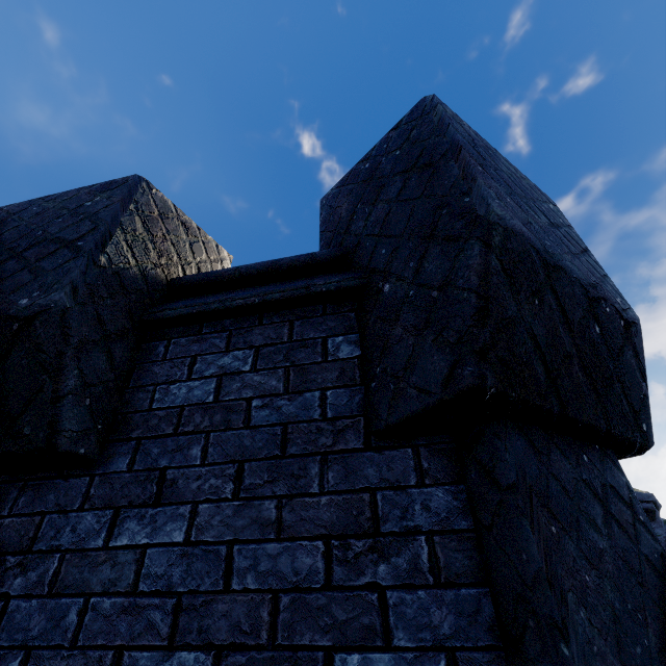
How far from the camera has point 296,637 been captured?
3.56 ft

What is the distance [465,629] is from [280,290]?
161 centimetres

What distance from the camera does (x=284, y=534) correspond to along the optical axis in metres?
1.26

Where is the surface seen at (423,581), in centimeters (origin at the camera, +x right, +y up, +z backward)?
(30, -82, -110)

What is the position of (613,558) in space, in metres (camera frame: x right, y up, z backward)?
(0.94, -0.76, -1.12)

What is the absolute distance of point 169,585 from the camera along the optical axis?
125cm

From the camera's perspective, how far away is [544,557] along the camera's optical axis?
96cm

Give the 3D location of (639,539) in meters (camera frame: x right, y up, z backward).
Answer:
(1.18, -0.80, -1.28)

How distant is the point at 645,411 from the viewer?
5.44 ft

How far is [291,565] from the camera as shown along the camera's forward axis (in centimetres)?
120

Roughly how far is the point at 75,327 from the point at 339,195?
1.93 meters

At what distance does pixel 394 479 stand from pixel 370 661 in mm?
530

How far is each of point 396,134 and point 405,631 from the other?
2.39 metres

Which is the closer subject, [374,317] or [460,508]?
[460,508]

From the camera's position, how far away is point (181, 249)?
2572 millimetres

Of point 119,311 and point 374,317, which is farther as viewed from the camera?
point 119,311

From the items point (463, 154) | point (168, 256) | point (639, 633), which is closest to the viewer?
point (639, 633)

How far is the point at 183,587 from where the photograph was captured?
4.05 ft

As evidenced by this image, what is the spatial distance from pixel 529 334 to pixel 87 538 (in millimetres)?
1968

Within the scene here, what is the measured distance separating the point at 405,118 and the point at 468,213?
3.70ft

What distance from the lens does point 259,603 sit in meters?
1.16

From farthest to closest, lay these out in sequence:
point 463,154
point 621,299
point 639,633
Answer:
point 621,299
point 463,154
point 639,633

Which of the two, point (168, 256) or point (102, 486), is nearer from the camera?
point (102, 486)
